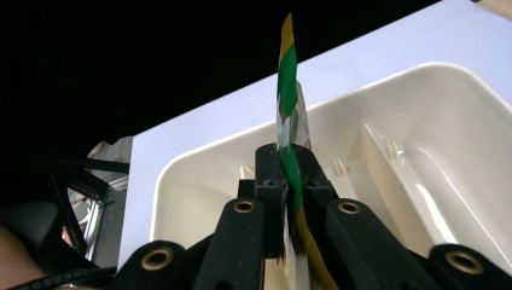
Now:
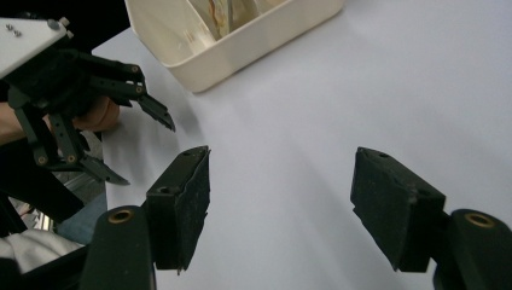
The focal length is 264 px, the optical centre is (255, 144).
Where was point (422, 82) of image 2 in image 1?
out of view
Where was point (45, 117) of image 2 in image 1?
out of view
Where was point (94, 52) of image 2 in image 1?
[135, 142]
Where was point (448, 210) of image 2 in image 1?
out of view
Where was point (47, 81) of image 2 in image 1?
out of view
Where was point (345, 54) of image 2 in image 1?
out of view
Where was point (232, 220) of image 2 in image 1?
out of view
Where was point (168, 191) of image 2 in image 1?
on the gripper
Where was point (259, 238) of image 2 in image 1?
out of view
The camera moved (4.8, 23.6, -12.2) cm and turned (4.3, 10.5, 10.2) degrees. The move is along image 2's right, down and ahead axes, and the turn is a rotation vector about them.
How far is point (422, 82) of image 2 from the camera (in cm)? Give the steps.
Same point in image 1: out of view, so can't triangulate
Depth ≈ 21.8 cm
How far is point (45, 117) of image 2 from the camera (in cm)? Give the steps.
Same point in image 1: out of view, so can't triangulate
Depth ≈ 23.9 cm
